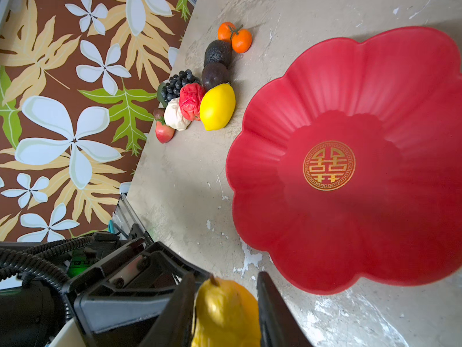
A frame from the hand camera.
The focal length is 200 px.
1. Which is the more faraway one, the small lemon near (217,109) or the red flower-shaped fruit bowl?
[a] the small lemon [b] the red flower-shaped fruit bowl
[a] the small lemon
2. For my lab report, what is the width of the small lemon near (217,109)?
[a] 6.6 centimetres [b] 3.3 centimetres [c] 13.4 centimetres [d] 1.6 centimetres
[a] 6.6 centimetres
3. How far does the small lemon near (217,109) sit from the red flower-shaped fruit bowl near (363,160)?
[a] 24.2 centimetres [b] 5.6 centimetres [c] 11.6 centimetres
[a] 24.2 centimetres
